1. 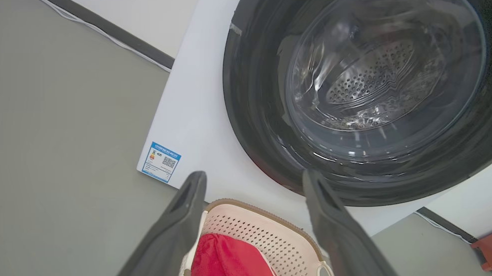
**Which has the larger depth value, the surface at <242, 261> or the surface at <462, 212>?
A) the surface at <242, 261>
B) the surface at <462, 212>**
B) the surface at <462, 212>

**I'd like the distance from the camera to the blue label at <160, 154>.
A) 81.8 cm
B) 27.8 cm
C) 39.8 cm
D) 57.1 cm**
D) 57.1 cm

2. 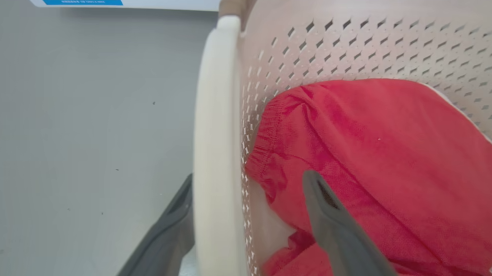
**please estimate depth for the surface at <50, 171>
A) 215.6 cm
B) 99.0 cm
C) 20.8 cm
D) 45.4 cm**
C) 20.8 cm

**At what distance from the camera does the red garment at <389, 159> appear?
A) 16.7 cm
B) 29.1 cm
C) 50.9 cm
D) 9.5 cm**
A) 16.7 cm

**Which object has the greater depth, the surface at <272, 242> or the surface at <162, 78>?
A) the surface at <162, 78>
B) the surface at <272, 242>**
A) the surface at <162, 78>

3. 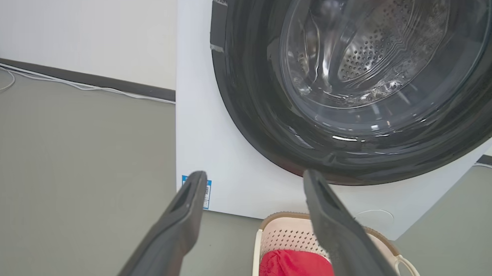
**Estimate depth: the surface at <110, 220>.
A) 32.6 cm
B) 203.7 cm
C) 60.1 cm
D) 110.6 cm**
C) 60.1 cm

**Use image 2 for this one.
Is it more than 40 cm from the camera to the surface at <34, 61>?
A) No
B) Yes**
A) No

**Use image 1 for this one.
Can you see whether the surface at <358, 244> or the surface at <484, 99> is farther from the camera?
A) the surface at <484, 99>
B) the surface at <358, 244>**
A) the surface at <484, 99>

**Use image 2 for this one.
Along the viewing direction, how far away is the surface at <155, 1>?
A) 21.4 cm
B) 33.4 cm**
A) 21.4 cm

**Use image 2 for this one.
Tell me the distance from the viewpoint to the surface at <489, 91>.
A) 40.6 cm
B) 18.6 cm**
B) 18.6 cm

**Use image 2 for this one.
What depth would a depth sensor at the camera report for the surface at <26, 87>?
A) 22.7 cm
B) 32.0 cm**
A) 22.7 cm

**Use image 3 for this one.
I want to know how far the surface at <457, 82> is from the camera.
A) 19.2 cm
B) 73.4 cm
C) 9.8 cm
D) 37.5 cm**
D) 37.5 cm

